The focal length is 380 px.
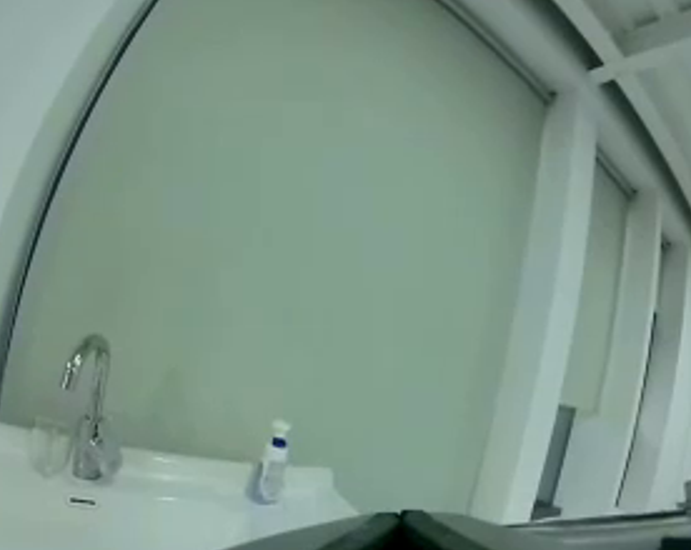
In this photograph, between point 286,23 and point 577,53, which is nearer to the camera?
point 286,23

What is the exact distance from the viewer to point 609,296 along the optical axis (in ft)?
5.784

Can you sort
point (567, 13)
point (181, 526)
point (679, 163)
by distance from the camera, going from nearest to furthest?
point (181, 526) → point (567, 13) → point (679, 163)

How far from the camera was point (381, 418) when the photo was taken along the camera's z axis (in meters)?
1.041

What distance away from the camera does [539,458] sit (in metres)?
1.171

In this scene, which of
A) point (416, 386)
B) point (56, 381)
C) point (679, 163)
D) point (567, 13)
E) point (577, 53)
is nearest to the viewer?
point (56, 381)

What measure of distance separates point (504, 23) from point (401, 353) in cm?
139.6

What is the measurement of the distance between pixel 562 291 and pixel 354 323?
83.4 cm

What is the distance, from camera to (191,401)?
2.685 ft

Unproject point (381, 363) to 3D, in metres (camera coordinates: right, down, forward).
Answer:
(0.102, 0.254, 1.057)

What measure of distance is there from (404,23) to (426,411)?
1.315 meters

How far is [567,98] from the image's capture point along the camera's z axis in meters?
1.514

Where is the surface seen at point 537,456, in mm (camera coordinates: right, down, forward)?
(702, 659, 1169)

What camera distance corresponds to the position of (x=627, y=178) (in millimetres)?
1896

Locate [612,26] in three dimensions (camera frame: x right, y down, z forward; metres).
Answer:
(1.157, -1.202, 1.362)

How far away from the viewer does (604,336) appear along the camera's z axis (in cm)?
171.9

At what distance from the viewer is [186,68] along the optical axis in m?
0.880

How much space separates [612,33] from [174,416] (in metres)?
2.201

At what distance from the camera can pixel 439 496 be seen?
1118 millimetres

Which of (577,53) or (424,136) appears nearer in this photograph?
(424,136)

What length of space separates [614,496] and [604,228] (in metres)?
1.454

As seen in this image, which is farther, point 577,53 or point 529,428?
point 577,53

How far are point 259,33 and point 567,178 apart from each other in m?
1.224
